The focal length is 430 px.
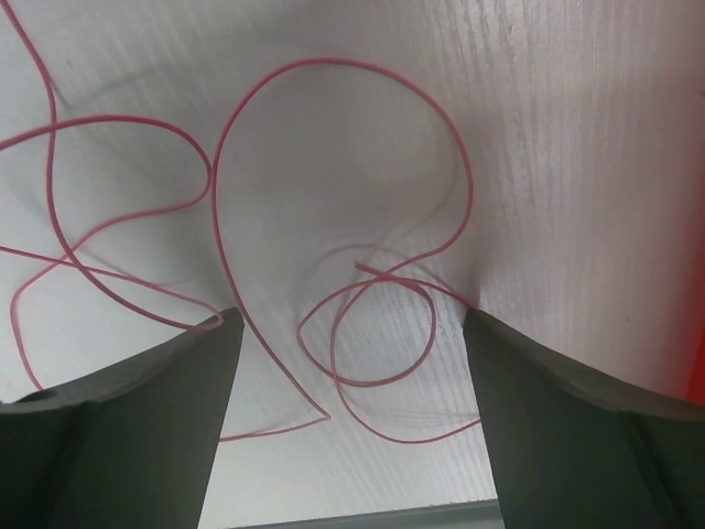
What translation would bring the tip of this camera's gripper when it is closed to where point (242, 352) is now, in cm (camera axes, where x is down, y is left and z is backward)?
(1.7, 4.5, -2.1)

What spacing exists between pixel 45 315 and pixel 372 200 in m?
0.137

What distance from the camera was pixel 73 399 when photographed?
0.069 meters

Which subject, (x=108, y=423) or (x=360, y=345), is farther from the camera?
(x=360, y=345)

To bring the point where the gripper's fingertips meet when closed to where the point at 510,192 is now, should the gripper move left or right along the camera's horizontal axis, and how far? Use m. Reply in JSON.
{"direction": "right", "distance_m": 0.048}

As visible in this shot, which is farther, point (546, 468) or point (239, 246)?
point (239, 246)

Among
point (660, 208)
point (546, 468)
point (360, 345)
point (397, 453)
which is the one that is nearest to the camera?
point (546, 468)

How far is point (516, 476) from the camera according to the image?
3.90 inches

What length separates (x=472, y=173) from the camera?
0.129 m

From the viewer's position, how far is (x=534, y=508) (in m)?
0.089

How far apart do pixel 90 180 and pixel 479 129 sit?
0.121 metres

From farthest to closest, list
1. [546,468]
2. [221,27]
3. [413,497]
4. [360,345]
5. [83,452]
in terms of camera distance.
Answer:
[413,497] → [360,345] → [221,27] → [546,468] → [83,452]

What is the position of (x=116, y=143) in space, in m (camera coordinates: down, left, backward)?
(-0.037, 0.074, -0.127)

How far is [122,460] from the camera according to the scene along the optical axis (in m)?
0.071

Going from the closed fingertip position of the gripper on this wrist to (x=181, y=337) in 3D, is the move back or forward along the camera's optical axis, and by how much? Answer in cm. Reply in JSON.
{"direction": "back", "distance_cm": 4.4}

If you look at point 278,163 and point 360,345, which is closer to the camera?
point 278,163

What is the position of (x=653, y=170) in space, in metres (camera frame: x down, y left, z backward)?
(-0.028, -0.087, -0.126)

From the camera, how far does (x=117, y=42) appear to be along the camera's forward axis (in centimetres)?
11.3

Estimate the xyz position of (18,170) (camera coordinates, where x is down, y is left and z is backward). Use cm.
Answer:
(-3.0, 10.8, -13.2)

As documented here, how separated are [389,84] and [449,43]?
18 millimetres

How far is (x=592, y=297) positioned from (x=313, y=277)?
100 mm

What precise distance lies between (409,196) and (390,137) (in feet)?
0.064

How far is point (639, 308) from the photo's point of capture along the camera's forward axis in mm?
154

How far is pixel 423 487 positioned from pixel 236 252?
157 millimetres

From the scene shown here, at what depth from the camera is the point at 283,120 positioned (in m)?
0.123

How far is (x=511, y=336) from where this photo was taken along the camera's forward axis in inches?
4.35

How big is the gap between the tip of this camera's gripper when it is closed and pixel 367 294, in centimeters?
1.0
